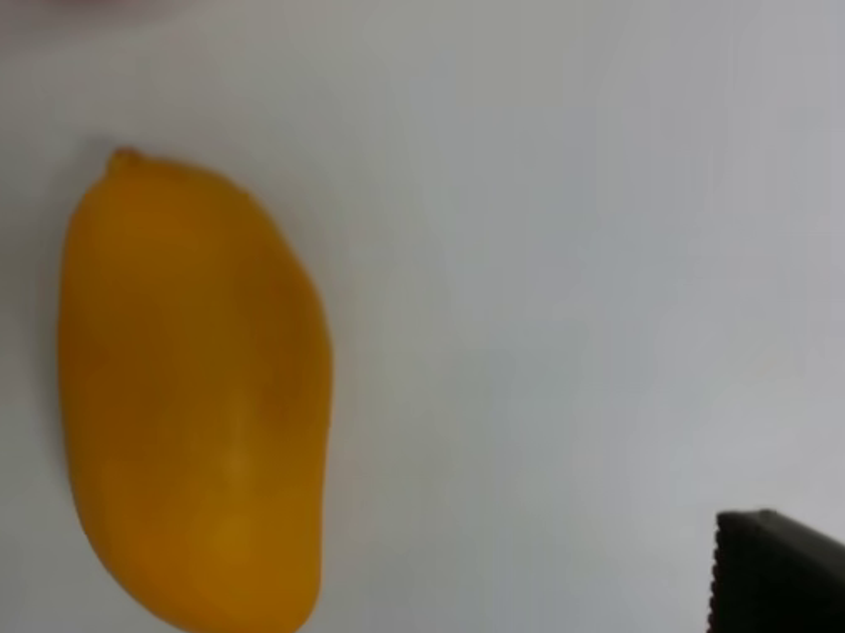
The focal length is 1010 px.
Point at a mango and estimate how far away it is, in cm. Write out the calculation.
Location: (194, 393)
Edge pixels: (185, 629), (201, 167)
Apparent size = √((201 - 185)² + (629 - 167)²) = 462 px
Actual size ≈ 11.6 cm
Distance from the camera = focal length × actual size / apparent size = 1010 × 11.6 / 462 = 25.4 cm
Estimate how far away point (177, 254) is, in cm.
24.0
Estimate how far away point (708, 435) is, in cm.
27.4
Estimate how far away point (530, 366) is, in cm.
27.7
